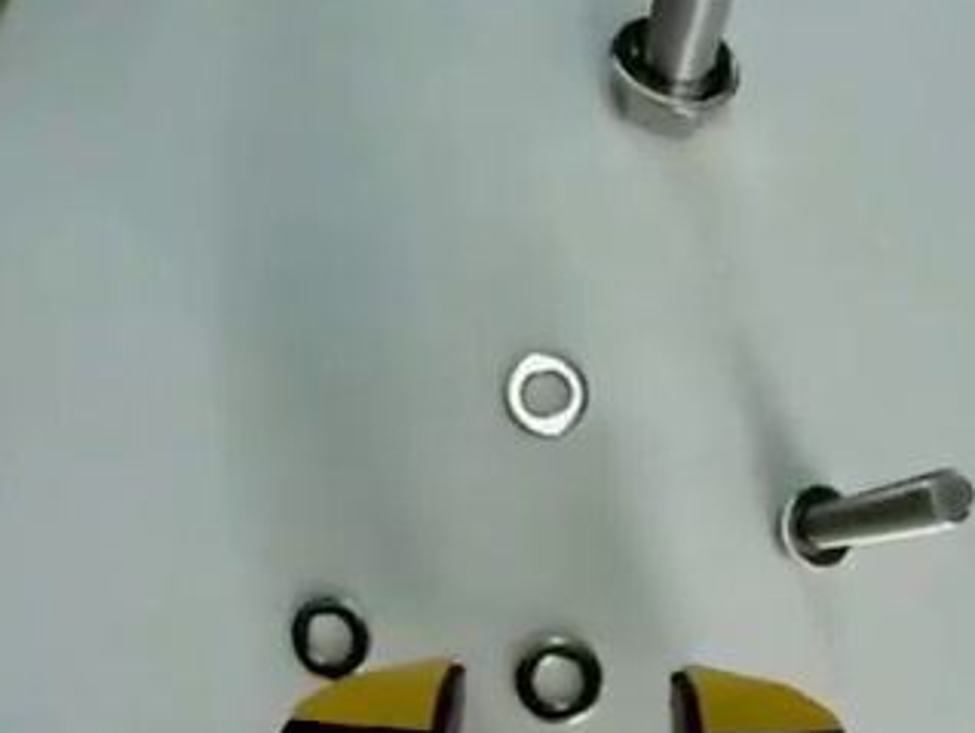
Width-wise, the small washer near (538, 363) comes in at 1.9 cm.
The image puts the large bolt near (676, 72) at a depth of 15.3 cm.
The distance from the camera to the small washer near (538, 363) comes out to 15.1 cm.
